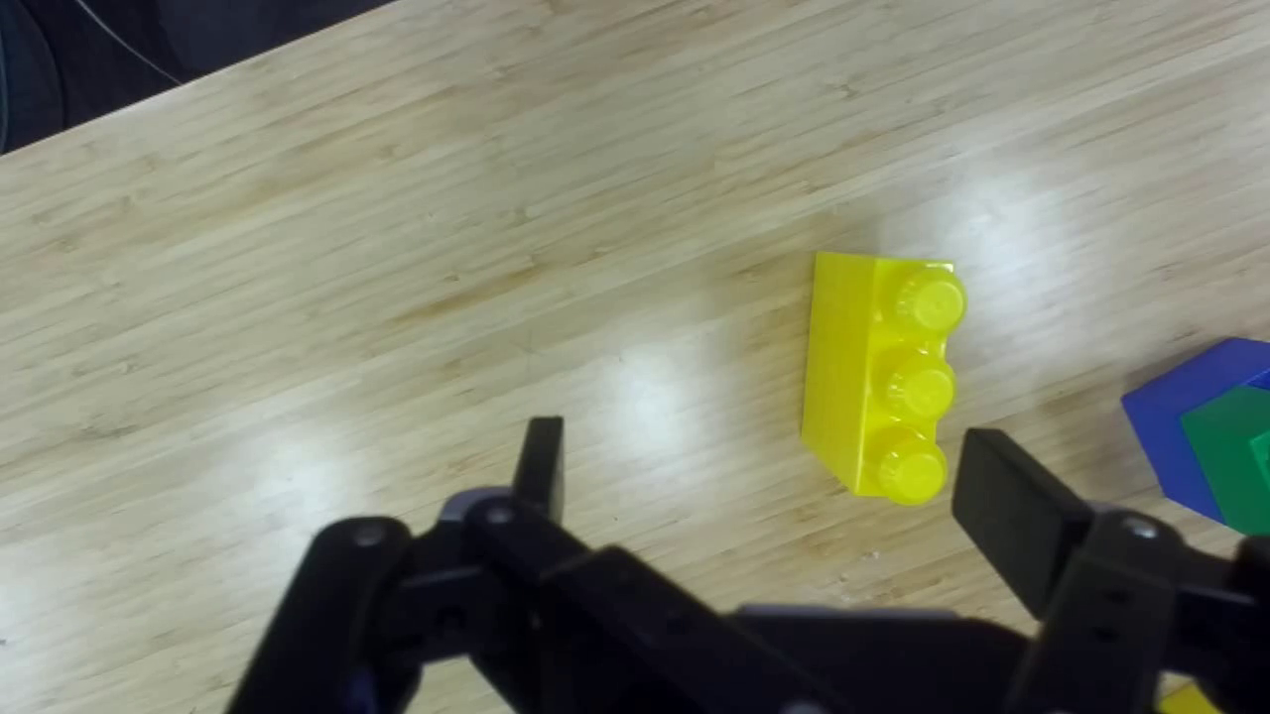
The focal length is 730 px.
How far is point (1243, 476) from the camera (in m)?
0.311
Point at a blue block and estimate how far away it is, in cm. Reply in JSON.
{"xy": [1232, 365], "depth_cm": 34.5}
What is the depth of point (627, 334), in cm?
35.8
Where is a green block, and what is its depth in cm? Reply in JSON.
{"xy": [1227, 424], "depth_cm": 31.0}
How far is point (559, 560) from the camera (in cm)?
9.9
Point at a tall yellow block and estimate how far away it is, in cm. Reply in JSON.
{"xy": [888, 303], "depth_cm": 27.5}
